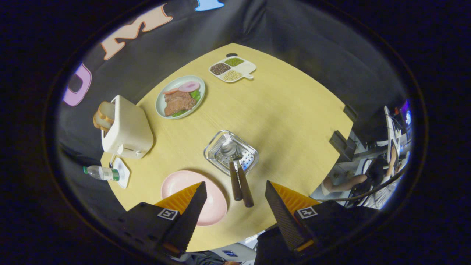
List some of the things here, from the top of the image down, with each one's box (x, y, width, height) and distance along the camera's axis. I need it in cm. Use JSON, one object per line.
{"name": "white divided dish", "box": [208, 56, 48, 27], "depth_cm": 40.2}
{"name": "white divided dish", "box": [155, 75, 50, 44], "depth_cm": 36.5}
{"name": "pink onion slice", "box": [178, 81, 22, 11], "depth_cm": 38.4}
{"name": "cooked meat", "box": [165, 91, 27, 11], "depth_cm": 35.4}
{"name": "cooked meat", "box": [164, 97, 32, 19], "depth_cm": 33.3}
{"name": "pink plate", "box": [161, 170, 66, 56], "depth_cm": 27.5}

